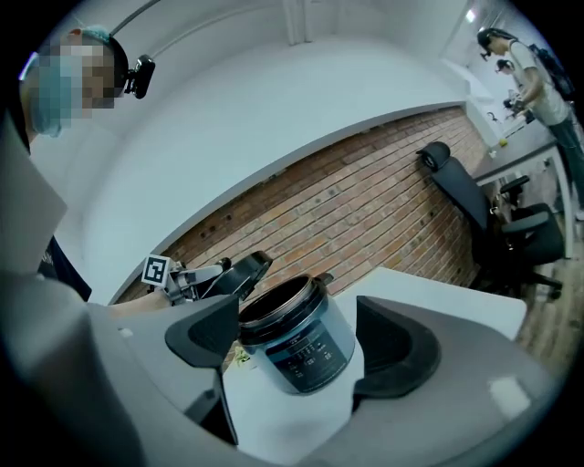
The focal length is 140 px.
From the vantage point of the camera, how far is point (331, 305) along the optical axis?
0.274m

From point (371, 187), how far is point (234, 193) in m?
0.712

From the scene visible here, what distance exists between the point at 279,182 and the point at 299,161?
0.165m

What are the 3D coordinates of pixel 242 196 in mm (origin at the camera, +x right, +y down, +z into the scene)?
(-281, -183, 713)

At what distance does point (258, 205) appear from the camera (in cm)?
70.0

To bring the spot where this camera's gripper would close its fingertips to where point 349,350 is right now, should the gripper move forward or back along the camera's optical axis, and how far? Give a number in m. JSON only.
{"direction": "forward", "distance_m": 0.119}

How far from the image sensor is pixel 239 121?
0.620 m

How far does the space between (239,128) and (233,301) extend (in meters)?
0.840

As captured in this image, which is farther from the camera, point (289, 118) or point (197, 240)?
point (197, 240)

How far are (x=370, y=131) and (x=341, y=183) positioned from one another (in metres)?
0.458

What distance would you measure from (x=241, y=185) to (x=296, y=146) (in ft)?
1.024

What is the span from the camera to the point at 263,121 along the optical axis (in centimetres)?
60.6

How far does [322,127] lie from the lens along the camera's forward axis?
1.893 ft

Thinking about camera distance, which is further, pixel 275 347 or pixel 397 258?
pixel 397 258

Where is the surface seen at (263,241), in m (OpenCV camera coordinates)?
(-0.154, 0.056, 0.677)

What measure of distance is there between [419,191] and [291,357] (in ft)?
3.259

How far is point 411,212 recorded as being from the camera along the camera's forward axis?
635 mm

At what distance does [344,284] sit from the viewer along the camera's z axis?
62.4 cm

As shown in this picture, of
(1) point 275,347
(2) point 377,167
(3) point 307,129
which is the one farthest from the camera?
(2) point 377,167

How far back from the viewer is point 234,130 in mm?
615

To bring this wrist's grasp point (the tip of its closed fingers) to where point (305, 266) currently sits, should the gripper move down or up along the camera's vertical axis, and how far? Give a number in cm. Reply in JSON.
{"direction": "down", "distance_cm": 12.4}

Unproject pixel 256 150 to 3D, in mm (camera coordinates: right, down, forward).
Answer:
(-175, -379, 588)

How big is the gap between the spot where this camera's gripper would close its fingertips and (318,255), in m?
0.562

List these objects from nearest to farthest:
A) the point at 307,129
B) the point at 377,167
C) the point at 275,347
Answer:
the point at 275,347 → the point at 307,129 → the point at 377,167

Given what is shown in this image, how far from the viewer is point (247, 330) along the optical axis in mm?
210

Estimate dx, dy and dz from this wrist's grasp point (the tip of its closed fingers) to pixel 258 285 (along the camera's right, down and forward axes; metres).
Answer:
(-0.170, 0.223, 0.545)

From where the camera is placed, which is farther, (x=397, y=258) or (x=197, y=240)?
(x=197, y=240)
